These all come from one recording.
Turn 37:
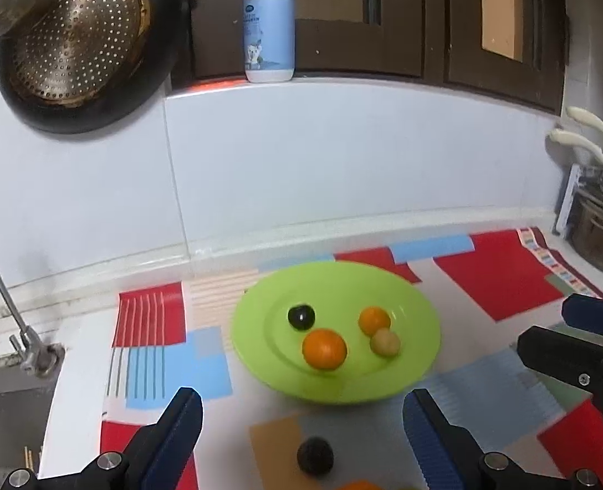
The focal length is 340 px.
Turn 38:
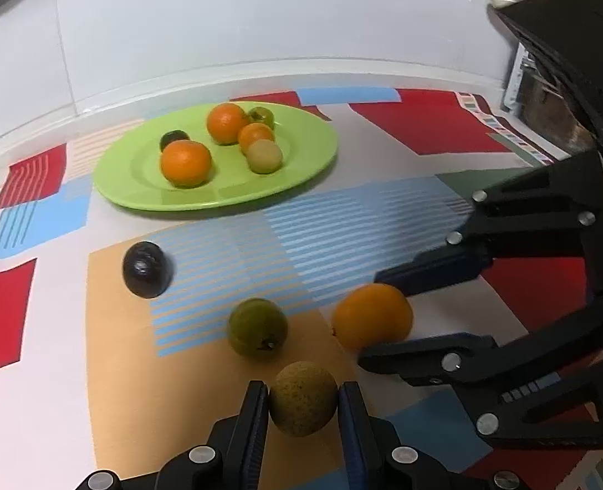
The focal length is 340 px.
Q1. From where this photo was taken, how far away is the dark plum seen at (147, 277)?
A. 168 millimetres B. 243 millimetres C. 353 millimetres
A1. A.

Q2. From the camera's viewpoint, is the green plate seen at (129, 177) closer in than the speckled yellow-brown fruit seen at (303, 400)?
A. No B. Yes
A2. A.

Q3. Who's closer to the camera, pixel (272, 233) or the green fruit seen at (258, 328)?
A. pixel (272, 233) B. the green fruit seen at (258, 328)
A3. B.

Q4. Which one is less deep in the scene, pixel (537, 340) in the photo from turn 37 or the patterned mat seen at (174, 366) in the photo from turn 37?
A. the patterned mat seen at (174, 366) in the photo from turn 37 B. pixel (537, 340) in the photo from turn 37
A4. B.

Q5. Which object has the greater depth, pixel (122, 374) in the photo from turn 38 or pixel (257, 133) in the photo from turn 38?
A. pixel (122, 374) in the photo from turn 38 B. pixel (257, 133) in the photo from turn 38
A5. B.

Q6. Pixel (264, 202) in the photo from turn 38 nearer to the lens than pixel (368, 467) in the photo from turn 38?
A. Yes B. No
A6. B.

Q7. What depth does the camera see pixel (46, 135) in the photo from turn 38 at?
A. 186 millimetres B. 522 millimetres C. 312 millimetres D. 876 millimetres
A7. C.

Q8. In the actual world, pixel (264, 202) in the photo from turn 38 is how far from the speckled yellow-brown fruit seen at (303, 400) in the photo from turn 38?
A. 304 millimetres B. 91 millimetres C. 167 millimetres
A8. C.

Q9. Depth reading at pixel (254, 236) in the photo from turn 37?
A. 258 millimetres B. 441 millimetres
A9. B.

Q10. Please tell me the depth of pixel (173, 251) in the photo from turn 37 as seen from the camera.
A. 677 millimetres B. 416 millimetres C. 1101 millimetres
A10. B.

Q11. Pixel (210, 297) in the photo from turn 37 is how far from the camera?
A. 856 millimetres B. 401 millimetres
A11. B.

